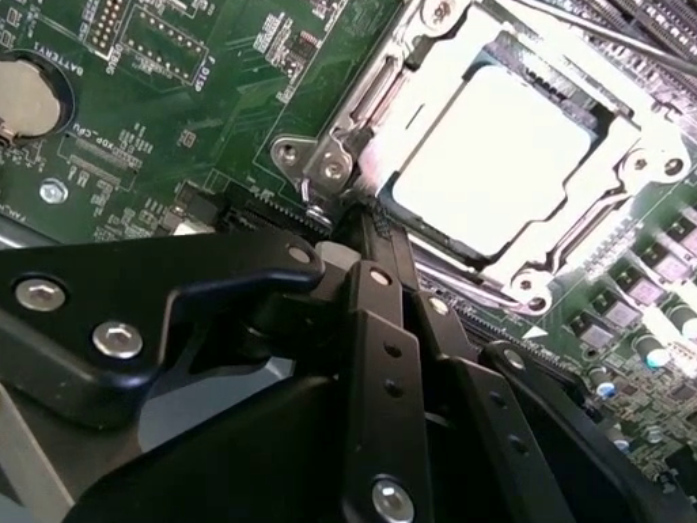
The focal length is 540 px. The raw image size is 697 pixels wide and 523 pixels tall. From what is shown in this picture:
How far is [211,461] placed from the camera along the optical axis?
0.067m

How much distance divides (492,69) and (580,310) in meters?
0.090

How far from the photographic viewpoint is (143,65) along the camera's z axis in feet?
0.457

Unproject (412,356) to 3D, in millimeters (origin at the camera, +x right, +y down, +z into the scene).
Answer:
(11, 17, 96)

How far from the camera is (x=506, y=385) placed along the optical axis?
4.03 inches

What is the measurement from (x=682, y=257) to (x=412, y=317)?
0.103 meters

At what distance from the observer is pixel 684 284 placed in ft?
0.579

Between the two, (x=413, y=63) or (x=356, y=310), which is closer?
(x=356, y=310)

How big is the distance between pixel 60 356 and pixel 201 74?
9.6cm

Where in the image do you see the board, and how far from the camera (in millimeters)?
(174, 74), 141 millimeters

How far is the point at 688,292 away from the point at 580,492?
0.376 feet

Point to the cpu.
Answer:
(500, 158)

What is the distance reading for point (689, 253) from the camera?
166 millimetres

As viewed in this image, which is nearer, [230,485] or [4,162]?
[230,485]

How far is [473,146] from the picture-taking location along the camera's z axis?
14.3 centimetres

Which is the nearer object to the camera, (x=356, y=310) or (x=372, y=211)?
(x=356, y=310)

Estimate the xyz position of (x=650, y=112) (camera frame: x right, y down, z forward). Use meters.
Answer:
(0.081, -0.040, 0.147)

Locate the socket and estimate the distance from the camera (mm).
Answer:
(352, 129), 144 mm

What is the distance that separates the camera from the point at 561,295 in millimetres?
178

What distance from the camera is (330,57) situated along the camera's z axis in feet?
0.458
